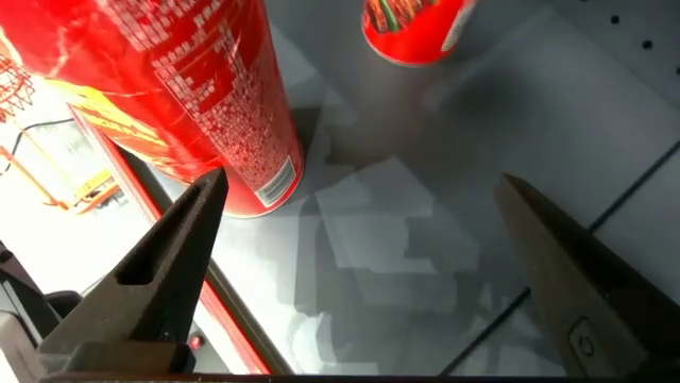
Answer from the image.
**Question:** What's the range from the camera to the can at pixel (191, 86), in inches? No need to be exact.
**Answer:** 4 in

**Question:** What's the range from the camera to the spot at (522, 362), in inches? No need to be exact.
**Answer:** 7 in

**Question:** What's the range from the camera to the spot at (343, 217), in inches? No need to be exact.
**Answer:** 8 in

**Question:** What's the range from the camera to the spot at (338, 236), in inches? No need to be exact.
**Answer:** 8 in

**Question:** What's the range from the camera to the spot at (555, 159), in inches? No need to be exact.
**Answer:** 9 in

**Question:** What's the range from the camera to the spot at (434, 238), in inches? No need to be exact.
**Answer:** 8 in

